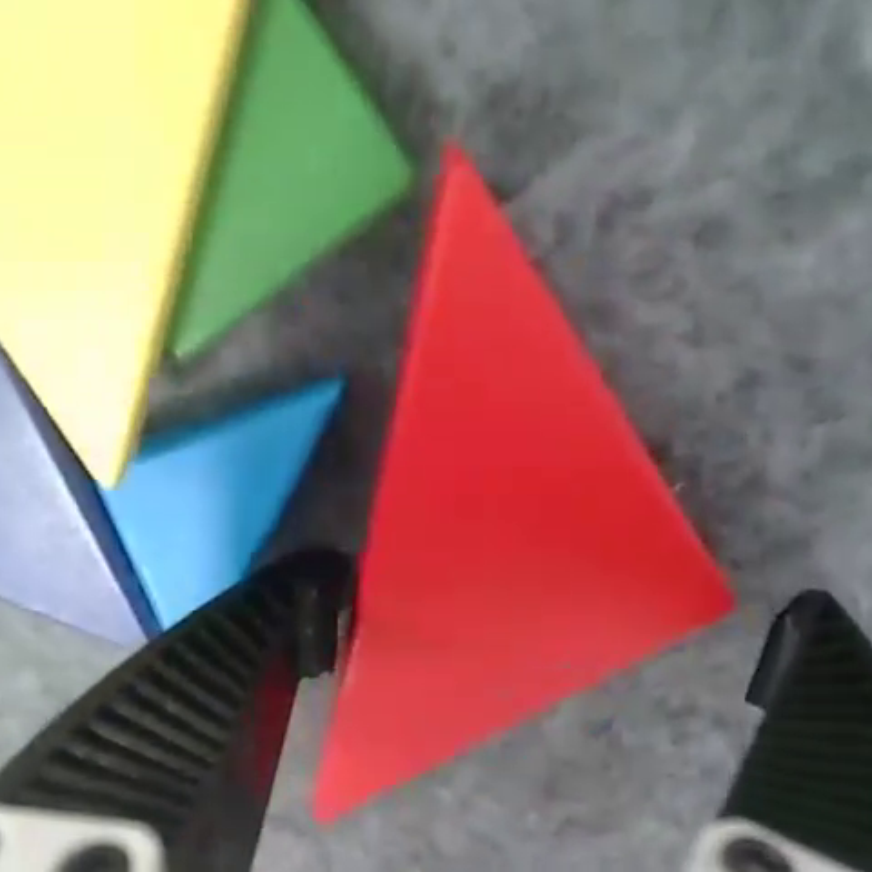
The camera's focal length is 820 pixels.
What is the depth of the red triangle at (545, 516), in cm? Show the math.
Real size ≈ 4.4 cm
Endpoints: (378, 482), (708, 549)
Size in the image = √((708 − 378)² + (549 − 482)²) = 337 px
Distance from the camera = focal length × real size / size in the image = 820 × 4.4 / 337 = 10.7 cm
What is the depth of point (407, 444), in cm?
10.1
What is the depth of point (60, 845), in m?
0.07
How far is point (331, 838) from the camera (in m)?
0.14
